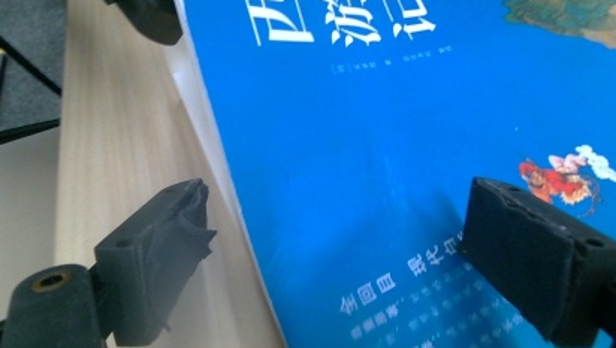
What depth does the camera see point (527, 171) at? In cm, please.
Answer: 10.5 cm
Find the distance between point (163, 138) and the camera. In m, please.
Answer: 0.157 m
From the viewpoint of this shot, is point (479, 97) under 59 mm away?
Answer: No
